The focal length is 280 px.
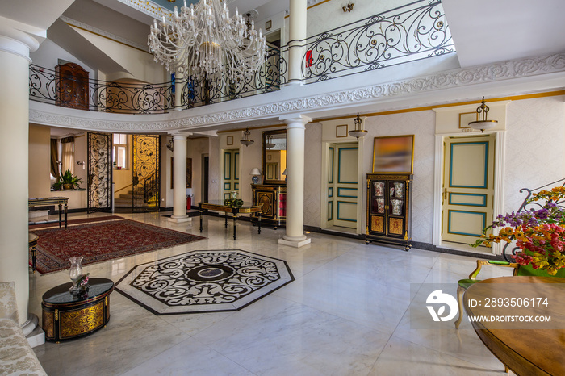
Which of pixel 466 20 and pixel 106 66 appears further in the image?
pixel 106 66

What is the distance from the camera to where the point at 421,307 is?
11.2ft

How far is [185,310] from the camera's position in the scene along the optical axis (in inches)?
130

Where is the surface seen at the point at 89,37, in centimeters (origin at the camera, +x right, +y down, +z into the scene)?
(-637, -496, 916)

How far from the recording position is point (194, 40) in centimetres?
418

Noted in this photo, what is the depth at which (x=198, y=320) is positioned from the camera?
121 inches

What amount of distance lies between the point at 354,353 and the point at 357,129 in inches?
212

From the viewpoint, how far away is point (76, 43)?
9.41 metres

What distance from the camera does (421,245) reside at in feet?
20.3

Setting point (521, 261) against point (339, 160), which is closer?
point (521, 261)

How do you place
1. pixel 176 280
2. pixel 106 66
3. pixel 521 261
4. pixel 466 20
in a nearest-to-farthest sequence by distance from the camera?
pixel 521 261 < pixel 466 20 < pixel 176 280 < pixel 106 66

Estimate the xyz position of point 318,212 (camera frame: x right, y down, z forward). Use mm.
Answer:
(1005, 689, 7777)

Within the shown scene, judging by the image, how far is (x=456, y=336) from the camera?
2.83m

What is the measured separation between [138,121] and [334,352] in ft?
29.1

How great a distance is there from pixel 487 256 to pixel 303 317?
4.41m

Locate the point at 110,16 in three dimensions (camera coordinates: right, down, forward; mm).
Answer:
(-5438, -5438, 8812)

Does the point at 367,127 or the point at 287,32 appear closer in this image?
the point at 367,127

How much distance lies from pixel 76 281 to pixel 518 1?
482cm

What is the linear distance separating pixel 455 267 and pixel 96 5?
37.3 feet

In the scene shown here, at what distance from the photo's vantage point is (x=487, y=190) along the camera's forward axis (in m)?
5.71

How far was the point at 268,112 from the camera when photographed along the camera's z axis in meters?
6.07

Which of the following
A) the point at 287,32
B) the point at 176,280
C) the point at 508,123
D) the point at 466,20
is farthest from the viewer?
the point at 287,32

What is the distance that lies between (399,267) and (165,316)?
3825 mm
